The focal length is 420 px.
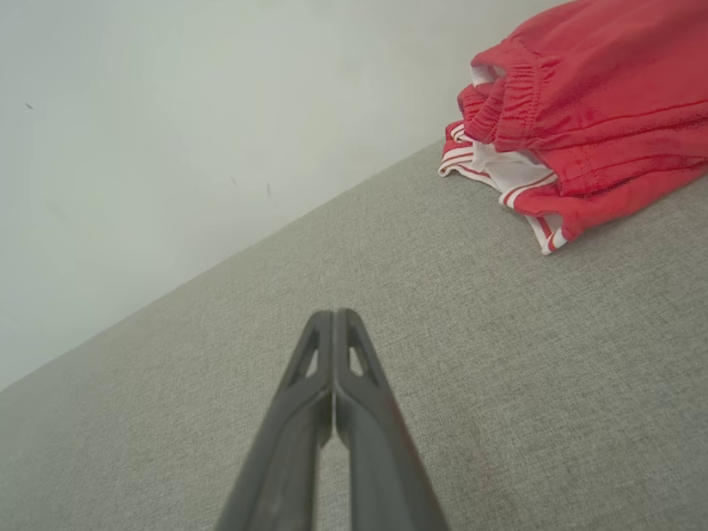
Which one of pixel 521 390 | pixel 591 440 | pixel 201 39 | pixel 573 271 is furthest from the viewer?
pixel 201 39

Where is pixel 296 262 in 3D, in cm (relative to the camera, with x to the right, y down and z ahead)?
(-4.9, -0.2, 35.8)

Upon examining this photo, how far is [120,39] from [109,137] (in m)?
0.118

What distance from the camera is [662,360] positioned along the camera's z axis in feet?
0.515

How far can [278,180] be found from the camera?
23.74 inches

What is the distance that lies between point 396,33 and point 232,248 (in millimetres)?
363

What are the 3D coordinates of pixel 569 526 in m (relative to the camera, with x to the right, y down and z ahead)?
(0.073, 0.088, 0.132)

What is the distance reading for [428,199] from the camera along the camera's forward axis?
0.328m

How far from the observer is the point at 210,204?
61.2cm

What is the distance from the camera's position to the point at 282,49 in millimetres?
527

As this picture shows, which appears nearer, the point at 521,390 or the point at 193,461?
the point at 521,390

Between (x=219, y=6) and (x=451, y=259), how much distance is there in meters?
0.433

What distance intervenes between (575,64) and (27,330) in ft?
2.748

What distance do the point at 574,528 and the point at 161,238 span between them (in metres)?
0.631

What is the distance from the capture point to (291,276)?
34.1 cm

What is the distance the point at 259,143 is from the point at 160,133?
127 mm

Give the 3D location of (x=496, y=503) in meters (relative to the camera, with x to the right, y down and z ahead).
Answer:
(0.053, 0.089, 0.147)

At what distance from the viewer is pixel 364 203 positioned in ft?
1.283

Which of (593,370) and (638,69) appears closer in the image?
(593,370)

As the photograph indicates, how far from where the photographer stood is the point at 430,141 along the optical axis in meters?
0.593

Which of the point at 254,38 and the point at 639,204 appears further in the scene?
the point at 254,38

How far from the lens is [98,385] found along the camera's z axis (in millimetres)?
359

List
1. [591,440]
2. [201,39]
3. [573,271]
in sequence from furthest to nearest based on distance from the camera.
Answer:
[201,39]
[573,271]
[591,440]
